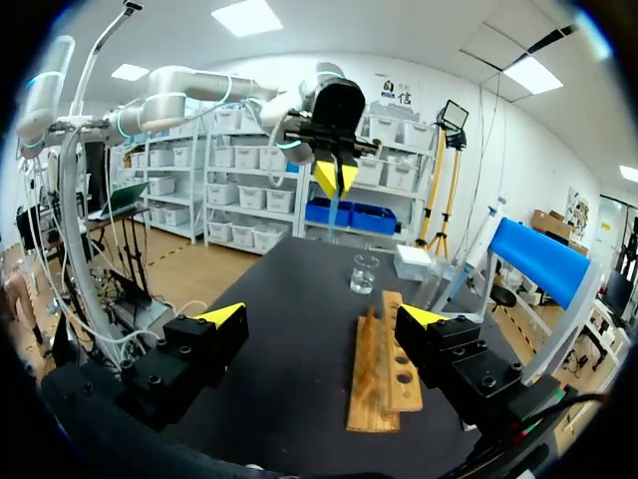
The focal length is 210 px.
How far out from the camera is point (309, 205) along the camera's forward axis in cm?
193.6

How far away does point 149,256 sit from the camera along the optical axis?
1807 millimetres

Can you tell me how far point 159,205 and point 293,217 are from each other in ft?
7.53

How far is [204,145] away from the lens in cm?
233.1

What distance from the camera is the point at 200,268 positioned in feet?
6.09

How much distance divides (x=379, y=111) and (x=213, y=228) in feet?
7.65

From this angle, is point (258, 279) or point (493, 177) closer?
point (258, 279)

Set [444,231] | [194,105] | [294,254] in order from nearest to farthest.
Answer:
[294,254] → [444,231] → [194,105]

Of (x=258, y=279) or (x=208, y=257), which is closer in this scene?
(x=258, y=279)

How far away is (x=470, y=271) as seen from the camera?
13.23 inches

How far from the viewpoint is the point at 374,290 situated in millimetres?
531

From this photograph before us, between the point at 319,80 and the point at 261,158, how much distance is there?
5.805ft

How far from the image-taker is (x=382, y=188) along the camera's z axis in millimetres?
1800

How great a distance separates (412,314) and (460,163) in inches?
105.12

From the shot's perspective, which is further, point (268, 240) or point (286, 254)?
point (268, 240)

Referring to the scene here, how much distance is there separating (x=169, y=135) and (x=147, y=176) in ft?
2.76

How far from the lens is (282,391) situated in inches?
9.13

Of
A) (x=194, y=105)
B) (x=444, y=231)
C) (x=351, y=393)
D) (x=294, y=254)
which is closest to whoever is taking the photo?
(x=351, y=393)

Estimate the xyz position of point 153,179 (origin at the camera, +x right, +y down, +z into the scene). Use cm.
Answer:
(-250.3, -80.5, 226.5)

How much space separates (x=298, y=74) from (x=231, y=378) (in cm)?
288.8

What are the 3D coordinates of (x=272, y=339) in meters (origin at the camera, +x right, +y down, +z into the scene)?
(-0.089, 0.187, 0.331)

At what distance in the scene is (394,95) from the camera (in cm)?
197.4

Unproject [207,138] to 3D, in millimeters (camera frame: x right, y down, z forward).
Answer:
(-1308, -1084, 1950)
